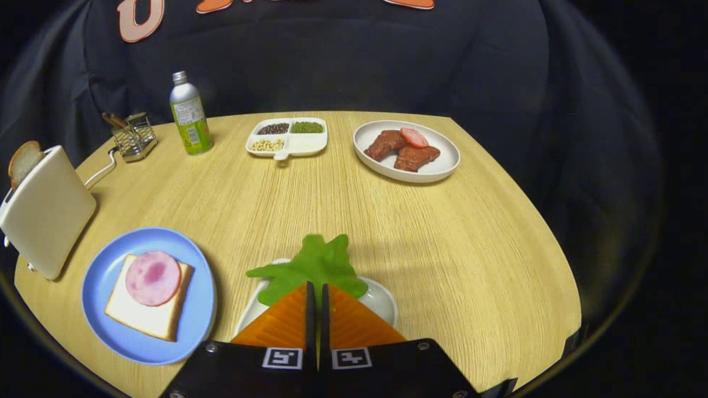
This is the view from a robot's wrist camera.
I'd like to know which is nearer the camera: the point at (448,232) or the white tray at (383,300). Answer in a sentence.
Weighing the point at (448,232) against the white tray at (383,300) for camera distance, the nearer is the white tray at (383,300).

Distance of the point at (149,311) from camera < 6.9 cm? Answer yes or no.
No

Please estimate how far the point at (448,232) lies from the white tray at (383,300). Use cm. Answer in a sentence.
The actual distance between the point at (448,232) and the white tray at (383,300) is close to 14.8 cm.

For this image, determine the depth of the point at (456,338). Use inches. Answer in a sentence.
In this image, the depth of the point at (456,338) is roughly 7.3 in.

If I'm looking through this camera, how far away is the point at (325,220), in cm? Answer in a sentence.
From the lens, the point at (325,220) is about 30.6 cm away.

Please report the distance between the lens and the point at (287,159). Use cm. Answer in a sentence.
Seen from the camera, the point at (287,159) lies at a depth of 40.9 cm.

